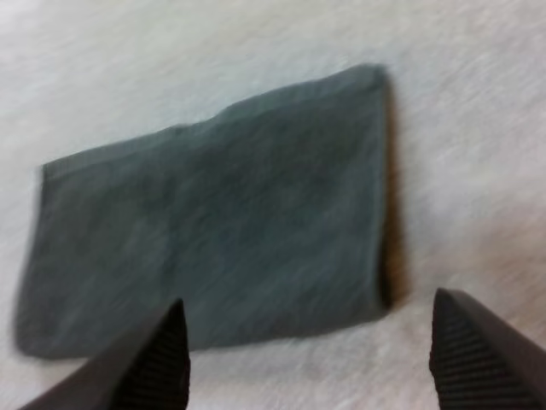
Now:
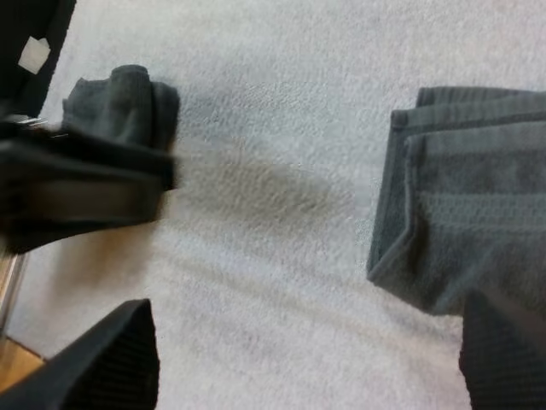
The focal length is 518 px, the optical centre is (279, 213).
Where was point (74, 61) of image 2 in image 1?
out of view
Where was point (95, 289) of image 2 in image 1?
out of view
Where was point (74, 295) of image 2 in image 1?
out of view
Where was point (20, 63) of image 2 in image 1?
out of view
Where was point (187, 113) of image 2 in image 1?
out of view
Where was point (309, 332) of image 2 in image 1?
out of view
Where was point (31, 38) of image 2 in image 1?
out of view
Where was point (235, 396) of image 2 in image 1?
out of view
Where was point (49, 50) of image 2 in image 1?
out of view
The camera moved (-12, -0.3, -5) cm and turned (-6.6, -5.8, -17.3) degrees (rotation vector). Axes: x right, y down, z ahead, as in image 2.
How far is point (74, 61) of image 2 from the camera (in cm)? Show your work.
Match in image 1: out of view, so can't triangulate
Depth by eye: about 68.4 cm
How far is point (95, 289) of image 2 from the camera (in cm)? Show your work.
Match in image 1: out of view, so can't triangulate
Depth by eye: about 56.5 cm
